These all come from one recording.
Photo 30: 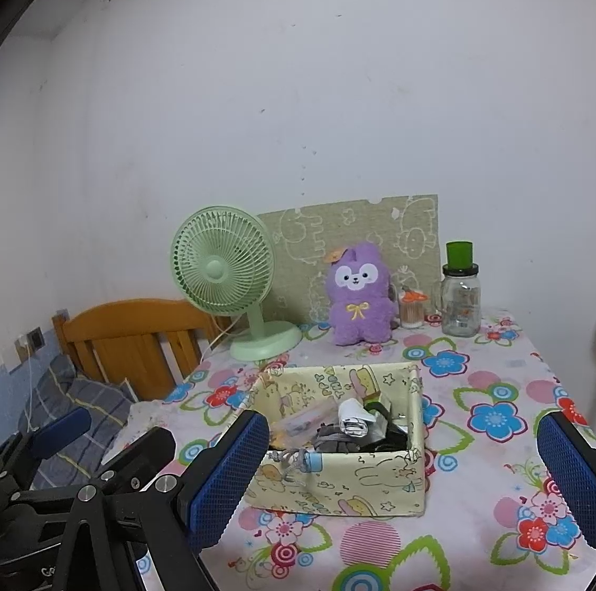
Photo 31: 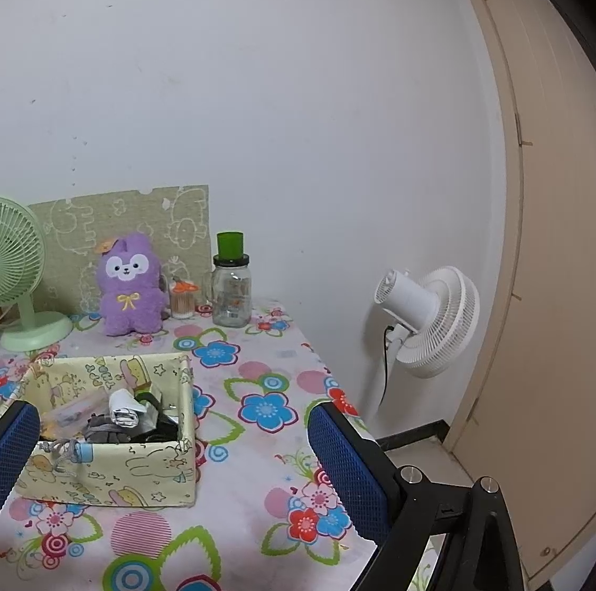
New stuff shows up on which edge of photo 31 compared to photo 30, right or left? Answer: right
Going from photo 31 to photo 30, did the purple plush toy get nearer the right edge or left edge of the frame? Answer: right edge
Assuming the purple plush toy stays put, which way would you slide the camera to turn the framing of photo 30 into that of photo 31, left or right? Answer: right
